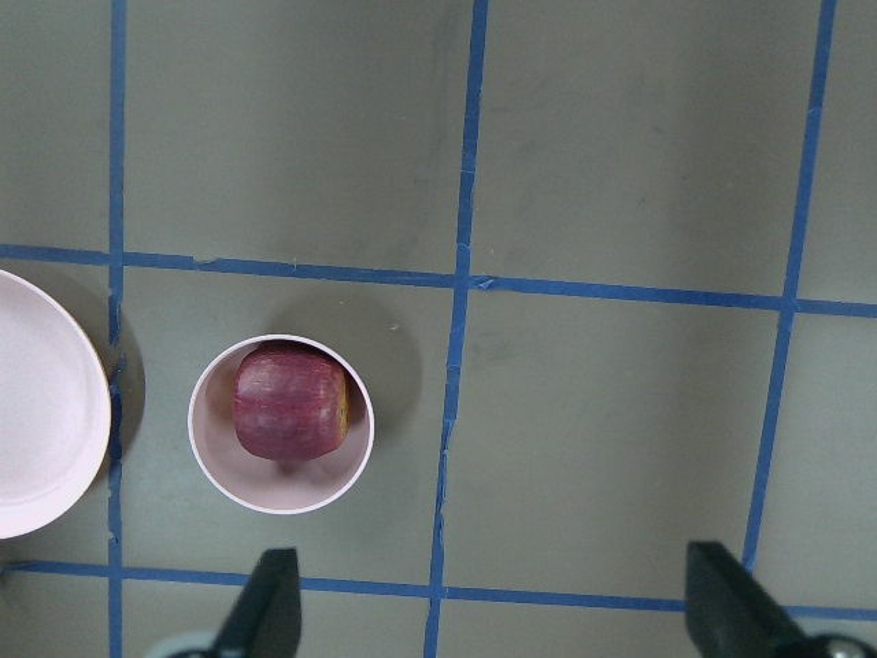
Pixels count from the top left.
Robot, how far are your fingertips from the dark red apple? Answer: 26.0 cm
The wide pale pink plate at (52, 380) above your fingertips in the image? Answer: yes
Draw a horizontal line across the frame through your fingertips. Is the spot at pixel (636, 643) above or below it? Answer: below
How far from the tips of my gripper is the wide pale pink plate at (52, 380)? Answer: 41.2 cm
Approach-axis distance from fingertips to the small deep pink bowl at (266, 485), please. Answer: 26.8 cm
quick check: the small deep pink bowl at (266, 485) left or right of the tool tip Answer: left
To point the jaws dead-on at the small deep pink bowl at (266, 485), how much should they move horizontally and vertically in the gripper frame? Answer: left by 13.4 cm, then down by 7.7 cm
